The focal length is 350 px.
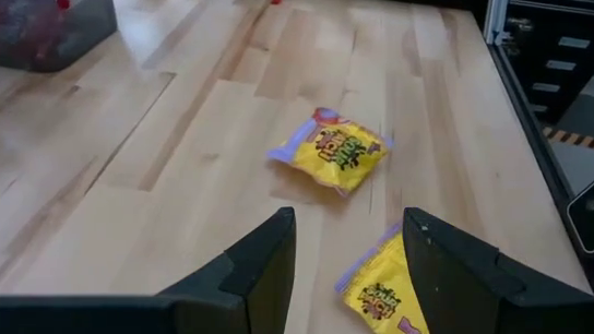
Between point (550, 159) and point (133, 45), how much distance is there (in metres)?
0.454

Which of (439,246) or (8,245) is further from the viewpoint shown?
(8,245)

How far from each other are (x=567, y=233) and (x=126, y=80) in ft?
1.371

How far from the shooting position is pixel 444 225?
3.49 inches

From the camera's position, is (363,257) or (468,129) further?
(468,129)

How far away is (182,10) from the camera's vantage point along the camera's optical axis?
48.3cm

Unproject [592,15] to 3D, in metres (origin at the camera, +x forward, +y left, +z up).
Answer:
(0.503, -0.451, 0.231)

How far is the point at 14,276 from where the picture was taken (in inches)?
8.78

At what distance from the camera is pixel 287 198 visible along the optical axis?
0.271m

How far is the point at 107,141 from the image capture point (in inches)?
12.03

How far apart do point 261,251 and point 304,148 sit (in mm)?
211

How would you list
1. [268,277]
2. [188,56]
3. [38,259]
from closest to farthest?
[268,277], [38,259], [188,56]

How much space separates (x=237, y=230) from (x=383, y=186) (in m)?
0.119

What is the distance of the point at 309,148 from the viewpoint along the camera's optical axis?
283mm

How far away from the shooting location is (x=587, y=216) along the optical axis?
0.765 ft

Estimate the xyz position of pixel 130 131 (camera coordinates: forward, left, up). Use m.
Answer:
(0.314, 0.144, 0.031)

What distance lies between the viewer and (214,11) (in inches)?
19.03

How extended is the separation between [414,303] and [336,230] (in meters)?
0.071

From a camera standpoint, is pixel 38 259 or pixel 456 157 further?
pixel 456 157

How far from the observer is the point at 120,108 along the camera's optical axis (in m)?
0.336

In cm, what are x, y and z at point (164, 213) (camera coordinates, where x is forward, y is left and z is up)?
(25.8, 9.4, -3.3)

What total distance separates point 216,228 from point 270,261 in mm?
187

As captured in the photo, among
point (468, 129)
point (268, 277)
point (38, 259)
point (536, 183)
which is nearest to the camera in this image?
point (268, 277)
